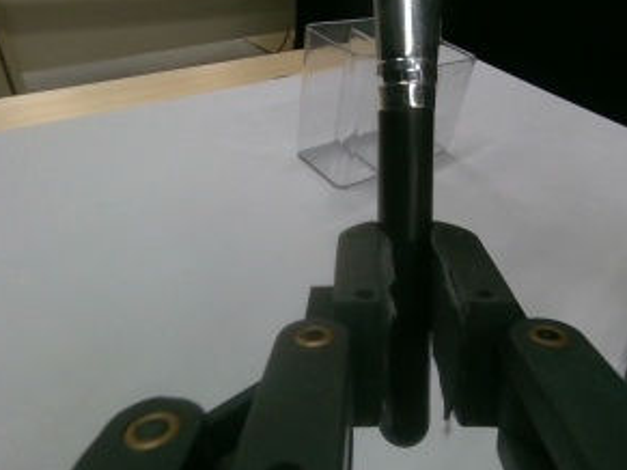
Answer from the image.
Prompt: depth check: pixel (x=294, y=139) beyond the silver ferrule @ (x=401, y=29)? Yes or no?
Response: yes

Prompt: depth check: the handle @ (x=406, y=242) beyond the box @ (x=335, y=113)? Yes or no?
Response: no

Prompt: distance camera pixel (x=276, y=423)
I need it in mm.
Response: approx. 53 millimeters

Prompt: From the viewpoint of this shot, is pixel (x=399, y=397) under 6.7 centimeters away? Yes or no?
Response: no

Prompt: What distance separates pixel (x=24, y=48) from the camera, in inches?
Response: approx. 52.4 inches

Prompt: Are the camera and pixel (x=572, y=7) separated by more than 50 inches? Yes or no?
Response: no

